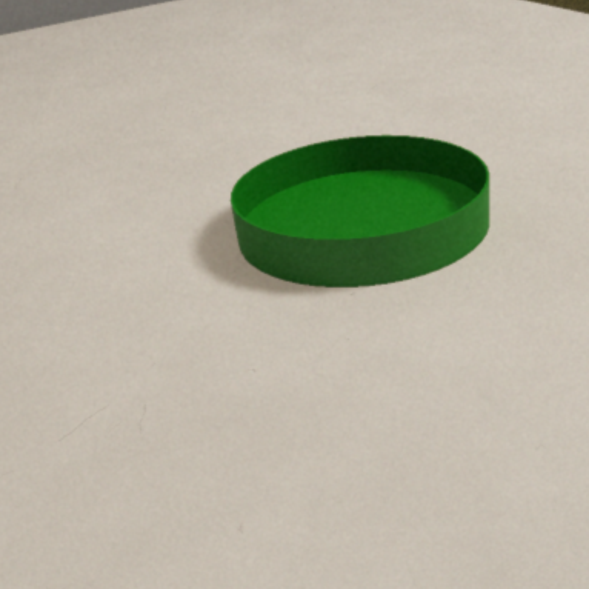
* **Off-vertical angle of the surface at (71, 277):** 90 degrees
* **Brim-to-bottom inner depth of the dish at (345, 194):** 0.021 m
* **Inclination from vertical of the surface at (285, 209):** 90 degrees
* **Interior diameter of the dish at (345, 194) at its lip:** 0.129 m
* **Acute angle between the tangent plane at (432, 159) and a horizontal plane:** 89 degrees
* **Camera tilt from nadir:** 61 degrees
